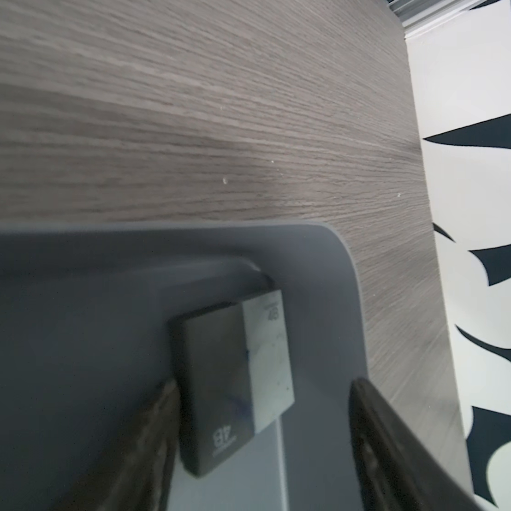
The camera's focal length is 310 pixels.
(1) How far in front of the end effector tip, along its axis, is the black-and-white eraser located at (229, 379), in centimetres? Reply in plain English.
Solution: The axial distance from the jaws to the black-and-white eraser located at (229, 379) is 0.6 cm.
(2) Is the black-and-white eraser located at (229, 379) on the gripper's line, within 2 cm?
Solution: yes
